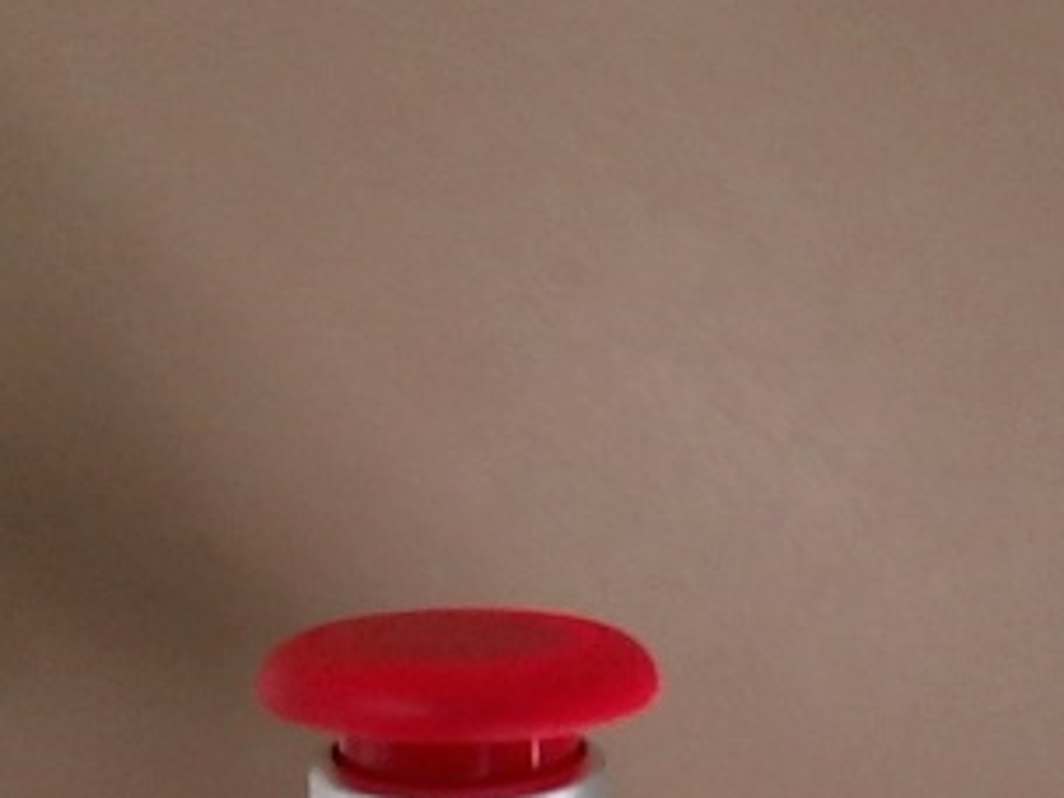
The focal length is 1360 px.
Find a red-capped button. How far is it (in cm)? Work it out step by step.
Location: (439, 701)
Edges: (264, 701), (649, 701)
Span in pixels = 649 - 264 = 385 px
Physical span: about 3.6 cm
Depth = focal length * physical span / span in pixels = 1360 * 3.6 / 385 = 12.7 cm
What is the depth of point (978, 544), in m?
0.476
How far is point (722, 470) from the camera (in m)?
0.468
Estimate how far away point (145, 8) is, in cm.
43.8
